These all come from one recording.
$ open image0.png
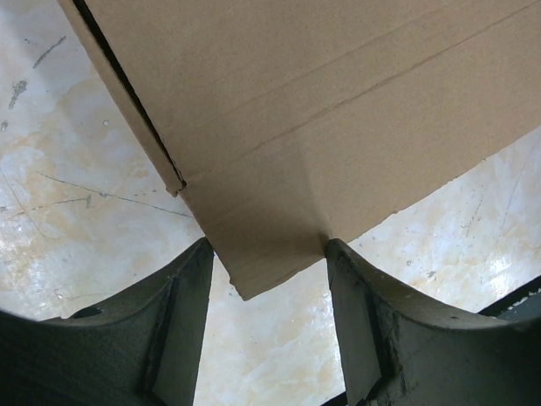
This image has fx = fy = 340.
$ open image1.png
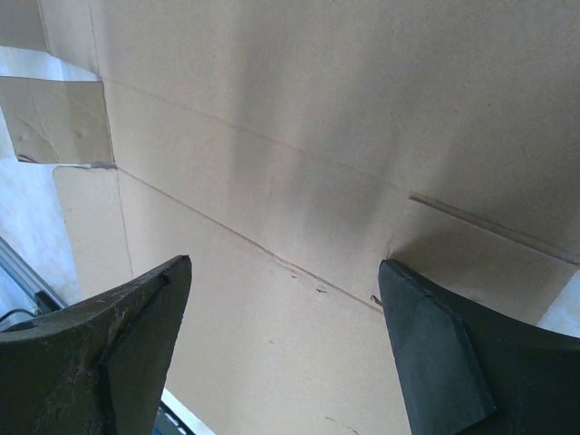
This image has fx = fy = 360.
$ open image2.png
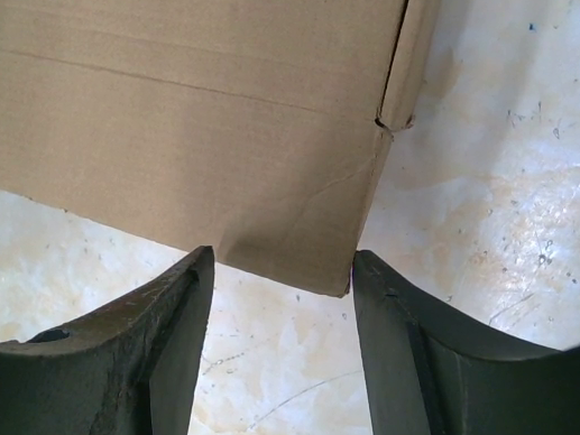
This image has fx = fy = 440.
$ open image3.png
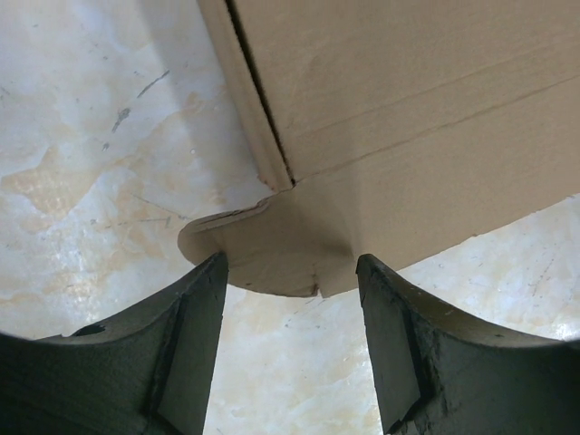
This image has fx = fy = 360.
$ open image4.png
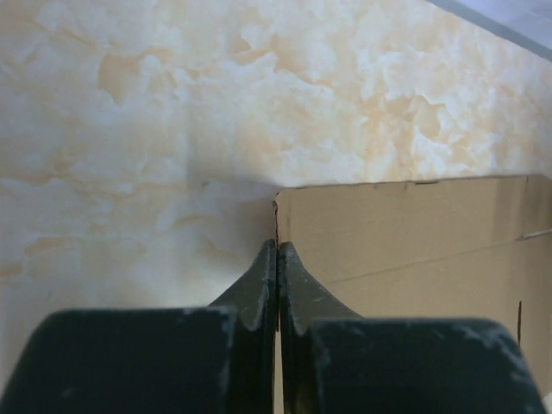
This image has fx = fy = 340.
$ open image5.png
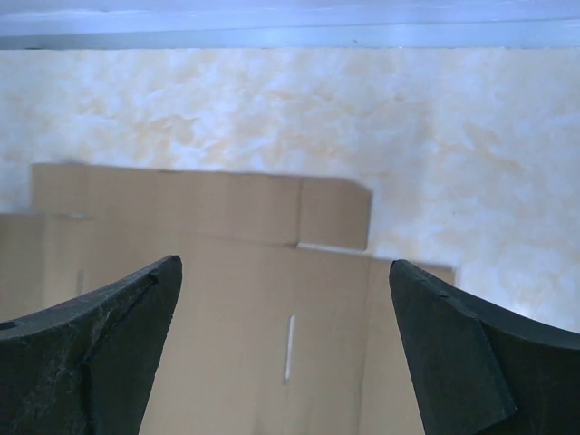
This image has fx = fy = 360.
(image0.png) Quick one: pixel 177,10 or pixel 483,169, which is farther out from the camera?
Probably pixel 483,169.
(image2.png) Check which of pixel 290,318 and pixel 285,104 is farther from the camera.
The farther one is pixel 290,318.
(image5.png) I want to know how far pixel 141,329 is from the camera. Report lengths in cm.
Pixel 141,329 sits about 11.1 cm away.
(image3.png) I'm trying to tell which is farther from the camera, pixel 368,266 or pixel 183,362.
Pixel 368,266, it's more distant.
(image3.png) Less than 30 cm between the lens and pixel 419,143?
yes
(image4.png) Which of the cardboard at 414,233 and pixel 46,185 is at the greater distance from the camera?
The cardboard at 414,233 lies farther out.
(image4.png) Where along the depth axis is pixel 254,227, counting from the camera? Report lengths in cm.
Depth: 18.1 cm.
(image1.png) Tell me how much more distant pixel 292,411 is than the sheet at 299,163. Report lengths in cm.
Approximately 8.1 cm.
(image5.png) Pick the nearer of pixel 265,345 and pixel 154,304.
Pixel 154,304, I think.
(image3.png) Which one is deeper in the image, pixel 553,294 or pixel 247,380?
Pixel 553,294 is the farther one.
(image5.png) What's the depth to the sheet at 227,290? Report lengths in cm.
Its depth is about 32.9 cm.
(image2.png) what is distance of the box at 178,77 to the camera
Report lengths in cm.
Roughly 15.0 cm from the viewpoint.
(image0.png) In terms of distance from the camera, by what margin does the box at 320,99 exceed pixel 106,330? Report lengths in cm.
Looks like 7.7 cm.
